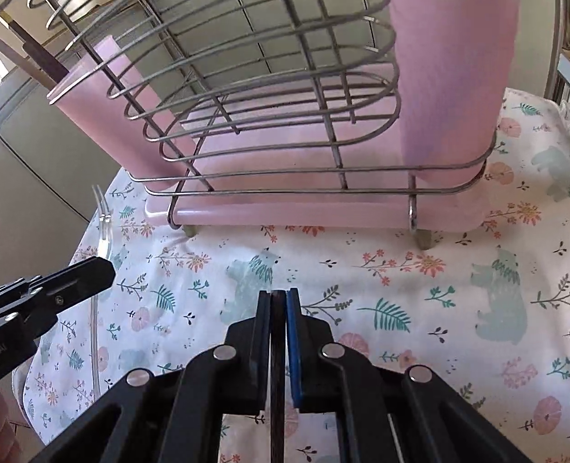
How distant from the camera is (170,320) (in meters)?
0.194

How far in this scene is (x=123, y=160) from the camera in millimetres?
185

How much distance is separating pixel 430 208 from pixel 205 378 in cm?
13.6

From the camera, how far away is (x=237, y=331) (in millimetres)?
93

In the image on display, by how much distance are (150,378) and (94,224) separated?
303 mm

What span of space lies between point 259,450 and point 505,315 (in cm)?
16.2

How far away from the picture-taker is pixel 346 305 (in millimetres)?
162

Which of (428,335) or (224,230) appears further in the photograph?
(224,230)

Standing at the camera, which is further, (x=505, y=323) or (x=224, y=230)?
(x=224, y=230)

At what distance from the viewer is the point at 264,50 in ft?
2.786

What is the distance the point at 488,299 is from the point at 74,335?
34.8 centimetres

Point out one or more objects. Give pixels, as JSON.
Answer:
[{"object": "dark chopstick", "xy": [277, 374]}]

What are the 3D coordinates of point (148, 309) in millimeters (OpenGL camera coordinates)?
(-112, -64, -206)

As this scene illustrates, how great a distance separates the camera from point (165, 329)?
0.625 ft

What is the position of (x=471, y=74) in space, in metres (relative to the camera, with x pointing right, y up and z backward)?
(0.069, 0.057, -0.074)

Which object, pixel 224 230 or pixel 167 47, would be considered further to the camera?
pixel 167 47

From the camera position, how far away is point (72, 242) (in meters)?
0.667

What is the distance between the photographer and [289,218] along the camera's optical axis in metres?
0.177
